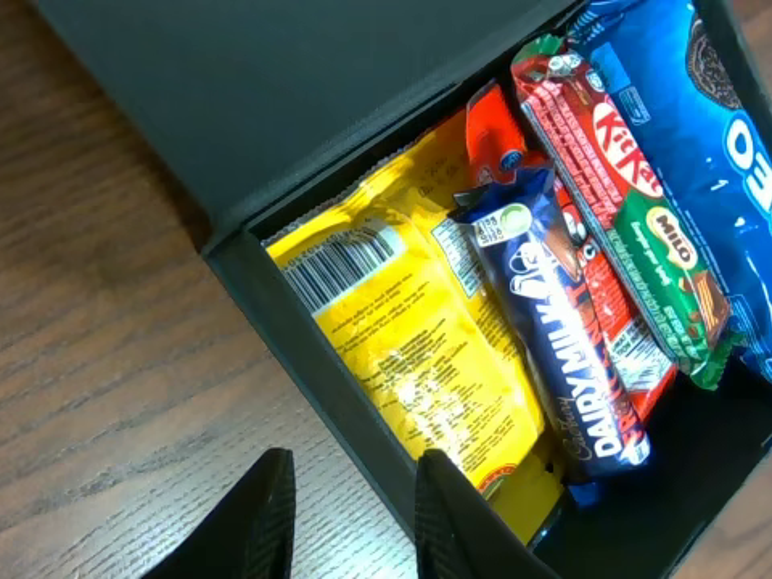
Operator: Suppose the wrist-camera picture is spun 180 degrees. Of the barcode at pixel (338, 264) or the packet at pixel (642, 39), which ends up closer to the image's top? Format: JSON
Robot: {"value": "the barcode"}
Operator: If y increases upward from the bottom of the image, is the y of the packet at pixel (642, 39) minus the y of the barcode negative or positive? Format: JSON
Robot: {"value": "positive"}
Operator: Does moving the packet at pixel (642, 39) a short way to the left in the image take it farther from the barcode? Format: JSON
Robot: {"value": "no"}
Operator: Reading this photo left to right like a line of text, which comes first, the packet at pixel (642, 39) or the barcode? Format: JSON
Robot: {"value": "the barcode"}
